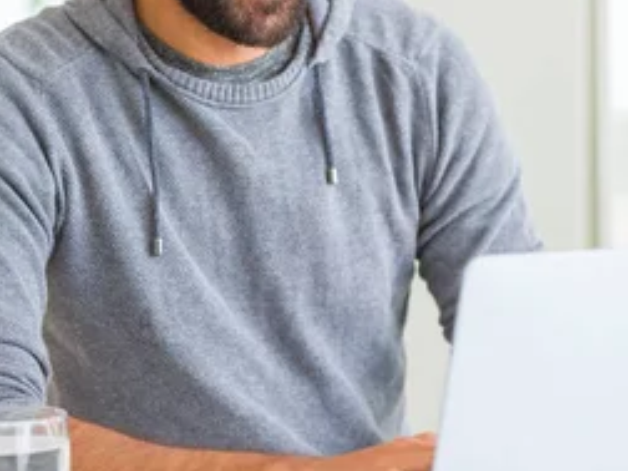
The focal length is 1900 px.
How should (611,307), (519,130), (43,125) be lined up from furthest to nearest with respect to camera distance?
1. (519,130)
2. (43,125)
3. (611,307)

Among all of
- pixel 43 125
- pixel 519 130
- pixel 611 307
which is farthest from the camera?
pixel 519 130

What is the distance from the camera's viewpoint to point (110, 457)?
5.17ft

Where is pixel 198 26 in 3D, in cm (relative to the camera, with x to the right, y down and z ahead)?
(-12, -21, 195)

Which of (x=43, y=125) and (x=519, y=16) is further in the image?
(x=519, y=16)

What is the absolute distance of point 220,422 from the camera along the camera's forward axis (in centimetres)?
190

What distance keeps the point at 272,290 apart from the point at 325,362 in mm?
91

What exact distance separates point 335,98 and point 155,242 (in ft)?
0.86

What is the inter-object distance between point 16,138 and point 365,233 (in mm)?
380

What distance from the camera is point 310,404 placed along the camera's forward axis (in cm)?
195

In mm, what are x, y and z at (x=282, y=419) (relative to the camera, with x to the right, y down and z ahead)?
(-31, 187, 1931)

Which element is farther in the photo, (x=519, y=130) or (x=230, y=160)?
(x=519, y=130)

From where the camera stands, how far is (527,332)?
123 cm

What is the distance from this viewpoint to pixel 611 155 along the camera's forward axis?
9.53 ft

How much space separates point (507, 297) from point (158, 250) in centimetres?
73

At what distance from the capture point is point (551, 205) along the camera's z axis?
291cm

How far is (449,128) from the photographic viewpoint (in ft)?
6.63

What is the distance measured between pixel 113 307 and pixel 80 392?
11 centimetres

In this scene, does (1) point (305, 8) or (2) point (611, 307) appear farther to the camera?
(1) point (305, 8)

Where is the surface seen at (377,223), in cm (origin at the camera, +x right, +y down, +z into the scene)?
(7, -1, 199)

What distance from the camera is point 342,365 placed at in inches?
77.9

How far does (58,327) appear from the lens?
196 cm

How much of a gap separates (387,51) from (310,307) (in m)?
0.30
